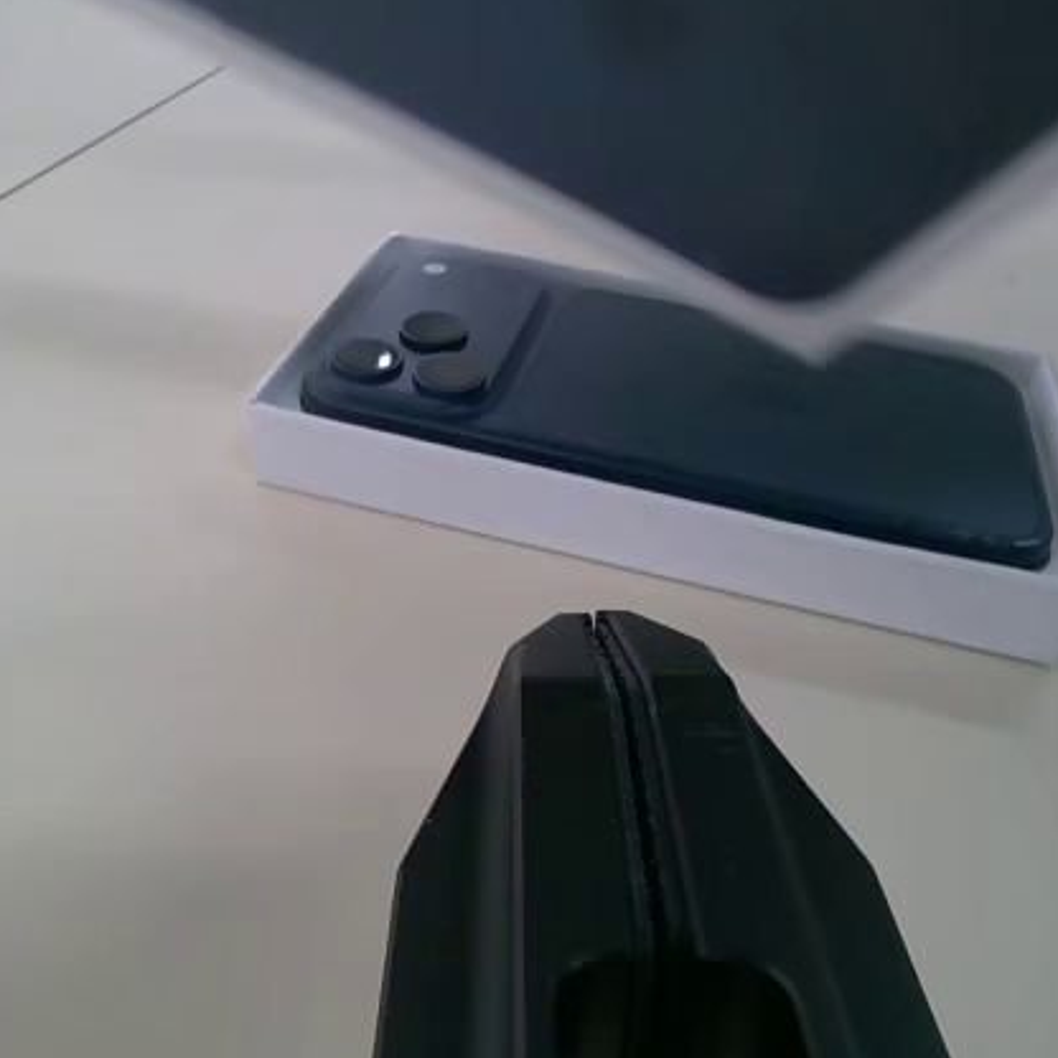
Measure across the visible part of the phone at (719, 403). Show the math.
True span ≈ 14.7 cm
Endpoints: (324, 315), (1041, 476)
Apparent span = √((1041 - 324)² + (476 - 315)²) = 735 px
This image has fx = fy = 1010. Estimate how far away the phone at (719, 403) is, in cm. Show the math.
Distance from the camera = focal length · true span / apparent span = 1010 · 14.7 / 735 = 20.2 cm
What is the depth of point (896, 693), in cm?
17.9
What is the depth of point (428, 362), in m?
0.200
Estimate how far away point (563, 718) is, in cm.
7.3
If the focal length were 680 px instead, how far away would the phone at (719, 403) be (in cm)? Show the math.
Distance from the camera = focal length · true span / apparent span = 680 · 14.7 / 735 = 13.6 cm
